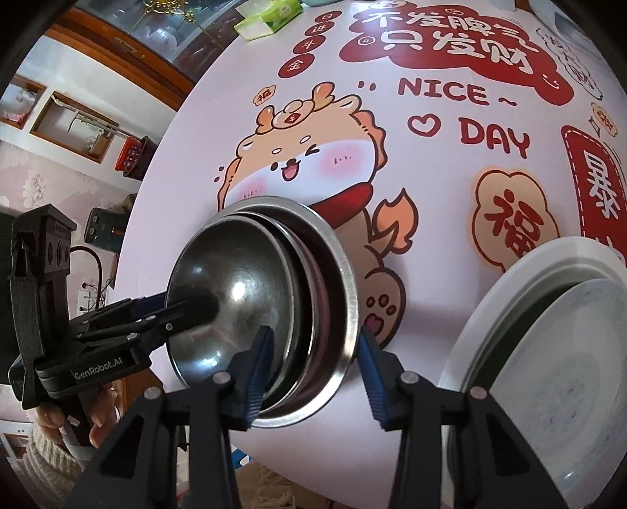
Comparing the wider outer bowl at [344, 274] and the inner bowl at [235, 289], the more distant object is the inner bowl.
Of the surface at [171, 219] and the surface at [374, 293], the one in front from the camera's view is the surface at [374, 293].
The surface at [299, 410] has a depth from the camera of 115 mm.
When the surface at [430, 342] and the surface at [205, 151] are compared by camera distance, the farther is the surface at [205, 151].
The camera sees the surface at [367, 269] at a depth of 166 mm.
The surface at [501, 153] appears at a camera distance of 132 mm.
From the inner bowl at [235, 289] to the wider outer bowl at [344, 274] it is 66 mm.
